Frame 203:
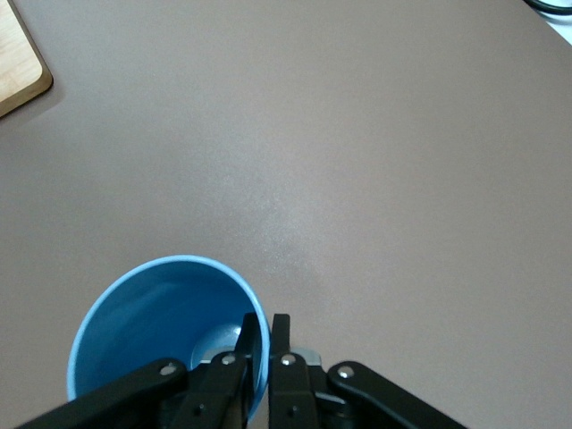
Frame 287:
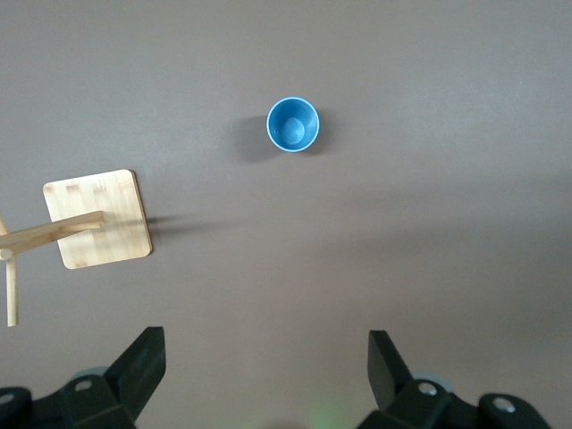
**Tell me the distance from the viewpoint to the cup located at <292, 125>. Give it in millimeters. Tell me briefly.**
Its depth is about 615 mm.

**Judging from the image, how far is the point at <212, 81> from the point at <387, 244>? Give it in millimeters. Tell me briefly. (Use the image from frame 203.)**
200 mm or so.

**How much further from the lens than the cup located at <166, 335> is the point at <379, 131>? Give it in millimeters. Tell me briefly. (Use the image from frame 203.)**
Approximately 78 mm.

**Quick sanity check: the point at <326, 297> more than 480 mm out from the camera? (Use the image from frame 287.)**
yes

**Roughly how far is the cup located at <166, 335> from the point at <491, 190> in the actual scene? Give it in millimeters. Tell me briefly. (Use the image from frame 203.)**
Estimated: 235 mm.

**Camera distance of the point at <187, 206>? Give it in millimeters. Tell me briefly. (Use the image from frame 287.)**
About 631 mm from the camera.

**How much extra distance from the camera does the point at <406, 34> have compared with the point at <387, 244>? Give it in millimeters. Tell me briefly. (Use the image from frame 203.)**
My estimate is 52 mm.

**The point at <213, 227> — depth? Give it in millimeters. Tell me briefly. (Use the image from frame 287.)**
About 638 mm.

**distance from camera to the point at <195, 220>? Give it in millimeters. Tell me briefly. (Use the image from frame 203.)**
Maybe 260 mm.

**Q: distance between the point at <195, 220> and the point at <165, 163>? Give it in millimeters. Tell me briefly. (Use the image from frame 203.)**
Approximately 57 mm.

